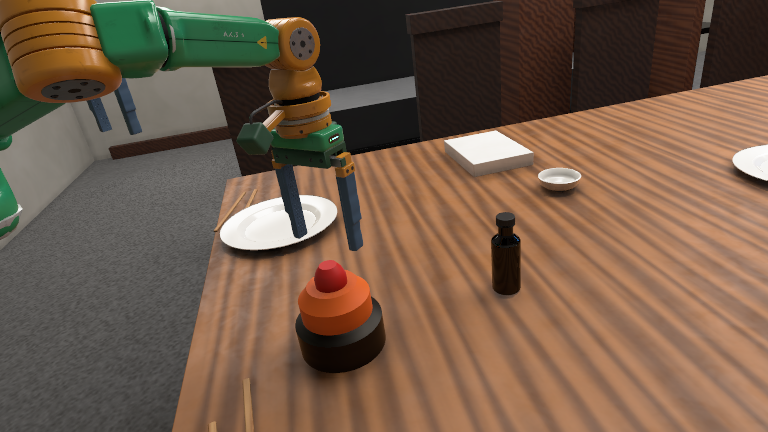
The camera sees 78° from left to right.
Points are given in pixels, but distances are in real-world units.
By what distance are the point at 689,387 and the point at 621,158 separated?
74.4cm

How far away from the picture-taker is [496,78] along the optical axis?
2.202 m

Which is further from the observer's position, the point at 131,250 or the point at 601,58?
the point at 131,250

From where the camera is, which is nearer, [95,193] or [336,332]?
[336,332]

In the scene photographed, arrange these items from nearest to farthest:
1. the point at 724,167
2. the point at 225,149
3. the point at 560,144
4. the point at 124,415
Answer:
the point at 724,167
the point at 560,144
the point at 124,415
the point at 225,149

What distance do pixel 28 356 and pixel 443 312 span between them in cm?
208.7

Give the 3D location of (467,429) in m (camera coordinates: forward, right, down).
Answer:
(0.536, 0.094, 0.241)

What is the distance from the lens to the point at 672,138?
1.245 meters

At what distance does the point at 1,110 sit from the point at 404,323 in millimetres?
534

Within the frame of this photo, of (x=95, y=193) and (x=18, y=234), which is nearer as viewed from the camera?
(x=18, y=234)

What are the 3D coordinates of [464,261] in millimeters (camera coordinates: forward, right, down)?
(845, 143, 81)

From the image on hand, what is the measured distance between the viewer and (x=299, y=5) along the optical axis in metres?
3.664

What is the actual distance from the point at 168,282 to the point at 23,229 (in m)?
1.682

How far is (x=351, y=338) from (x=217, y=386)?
0.198 metres

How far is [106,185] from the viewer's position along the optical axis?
3932mm

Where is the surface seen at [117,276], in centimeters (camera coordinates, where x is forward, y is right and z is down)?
(252.5, -141.7, 32.2)

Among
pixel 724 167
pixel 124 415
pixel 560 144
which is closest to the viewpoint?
pixel 724 167

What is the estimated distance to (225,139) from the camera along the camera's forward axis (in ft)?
15.633

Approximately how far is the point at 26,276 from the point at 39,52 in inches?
115.67

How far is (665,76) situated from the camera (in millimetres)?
3310

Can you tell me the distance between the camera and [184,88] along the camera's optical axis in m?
4.582

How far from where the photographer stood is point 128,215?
10.757ft

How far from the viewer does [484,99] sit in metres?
2.232
